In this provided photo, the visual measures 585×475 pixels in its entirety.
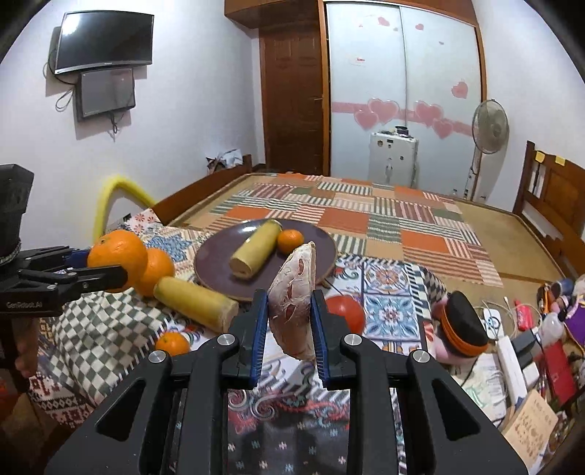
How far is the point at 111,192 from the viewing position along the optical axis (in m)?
1.04

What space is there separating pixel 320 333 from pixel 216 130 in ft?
7.52

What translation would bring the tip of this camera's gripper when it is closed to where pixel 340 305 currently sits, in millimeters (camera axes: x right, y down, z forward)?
(47, 19, 60)

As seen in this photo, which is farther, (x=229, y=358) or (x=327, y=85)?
(x=327, y=85)

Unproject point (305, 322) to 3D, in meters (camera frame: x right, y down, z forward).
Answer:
(0.010, 0.040, 0.108)

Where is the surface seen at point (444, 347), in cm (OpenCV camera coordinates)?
(28.8, 19.0, 30.3)

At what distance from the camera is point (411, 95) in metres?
1.44

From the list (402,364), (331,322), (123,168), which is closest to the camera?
(402,364)

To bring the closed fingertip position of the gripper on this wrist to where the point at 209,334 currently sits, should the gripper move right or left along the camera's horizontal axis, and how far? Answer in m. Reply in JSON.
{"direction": "left", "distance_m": 0.080}

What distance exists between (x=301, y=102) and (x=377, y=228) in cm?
224.4

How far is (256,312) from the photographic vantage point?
95mm

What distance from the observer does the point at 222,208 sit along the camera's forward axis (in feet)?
3.21

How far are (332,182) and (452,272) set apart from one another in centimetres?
83.7

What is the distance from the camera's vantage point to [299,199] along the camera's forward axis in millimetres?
1020

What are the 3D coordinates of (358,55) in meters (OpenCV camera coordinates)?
(0.645, -1.662, 1.411)

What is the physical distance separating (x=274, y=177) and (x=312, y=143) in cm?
150.5

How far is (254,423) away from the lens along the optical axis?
13.4 centimetres

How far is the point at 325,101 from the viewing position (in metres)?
1.72

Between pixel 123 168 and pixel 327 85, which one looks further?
pixel 327 85

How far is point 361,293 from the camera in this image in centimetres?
25.9

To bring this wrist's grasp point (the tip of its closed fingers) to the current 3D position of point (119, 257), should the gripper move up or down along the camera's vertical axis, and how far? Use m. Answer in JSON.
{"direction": "up", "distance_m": 0.025}

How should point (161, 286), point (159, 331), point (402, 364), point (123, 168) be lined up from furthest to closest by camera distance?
point (123, 168), point (161, 286), point (159, 331), point (402, 364)

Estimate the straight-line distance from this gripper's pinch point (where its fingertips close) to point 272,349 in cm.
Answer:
9.8

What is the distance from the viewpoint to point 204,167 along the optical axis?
1.91 m

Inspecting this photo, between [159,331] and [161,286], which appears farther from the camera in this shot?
[161,286]

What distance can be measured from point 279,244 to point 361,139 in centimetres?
192.7

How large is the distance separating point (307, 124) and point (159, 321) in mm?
2715
